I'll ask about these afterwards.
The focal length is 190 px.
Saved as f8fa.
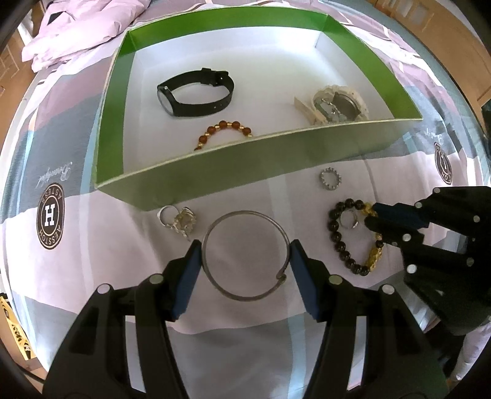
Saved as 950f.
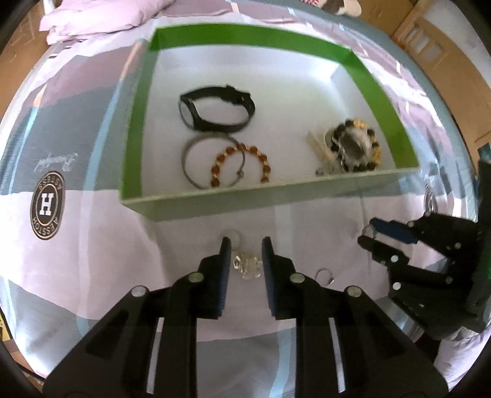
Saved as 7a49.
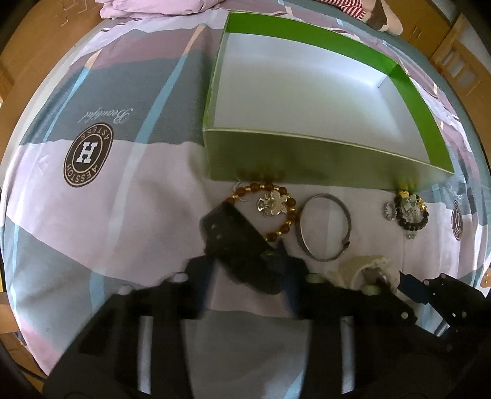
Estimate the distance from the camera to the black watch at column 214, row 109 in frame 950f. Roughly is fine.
19 centimetres.
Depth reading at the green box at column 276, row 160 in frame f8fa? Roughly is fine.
13 centimetres.
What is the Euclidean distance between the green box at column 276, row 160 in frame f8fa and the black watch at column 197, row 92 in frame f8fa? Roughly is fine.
13 centimetres.
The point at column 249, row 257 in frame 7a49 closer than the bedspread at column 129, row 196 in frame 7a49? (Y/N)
Y.
